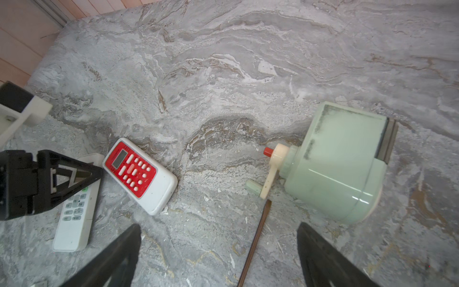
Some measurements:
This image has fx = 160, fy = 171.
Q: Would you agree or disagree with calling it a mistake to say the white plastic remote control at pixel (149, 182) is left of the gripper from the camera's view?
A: disagree
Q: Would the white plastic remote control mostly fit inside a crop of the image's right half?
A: no
